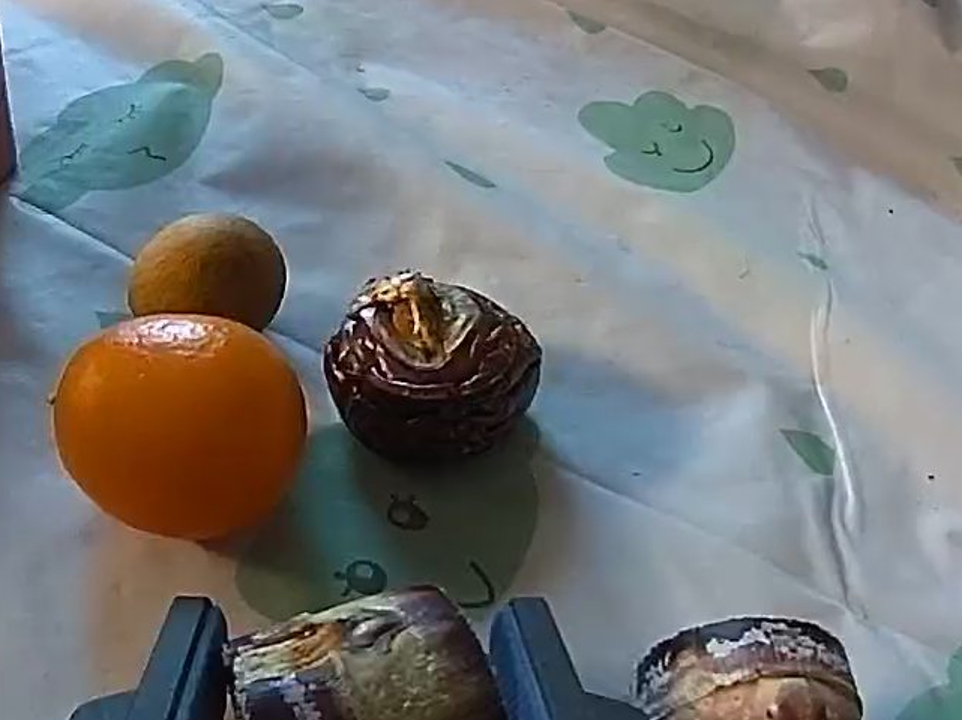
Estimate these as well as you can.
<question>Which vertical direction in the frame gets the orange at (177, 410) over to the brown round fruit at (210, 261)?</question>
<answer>up</answer>
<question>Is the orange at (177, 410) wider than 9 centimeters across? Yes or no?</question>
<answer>no</answer>
